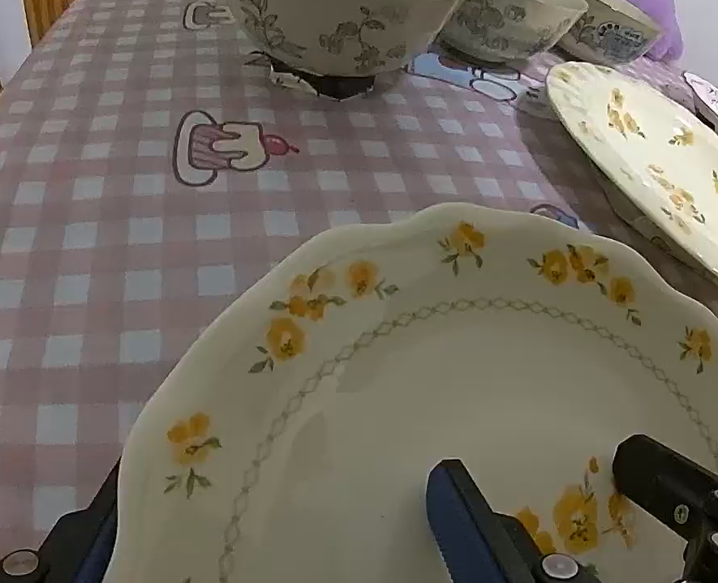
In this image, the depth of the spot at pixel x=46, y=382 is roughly 12.0cm.
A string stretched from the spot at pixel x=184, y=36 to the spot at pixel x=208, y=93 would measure 7.6cm.
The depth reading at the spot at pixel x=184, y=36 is 25.9cm.
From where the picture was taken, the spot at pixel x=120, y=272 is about 14.8cm away.
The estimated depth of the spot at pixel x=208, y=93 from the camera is 22.1cm.
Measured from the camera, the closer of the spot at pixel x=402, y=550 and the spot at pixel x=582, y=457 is the spot at pixel x=402, y=550.
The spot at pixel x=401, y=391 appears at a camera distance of 12.9cm.
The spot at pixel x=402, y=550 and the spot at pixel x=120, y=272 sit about 11.9cm from each other.
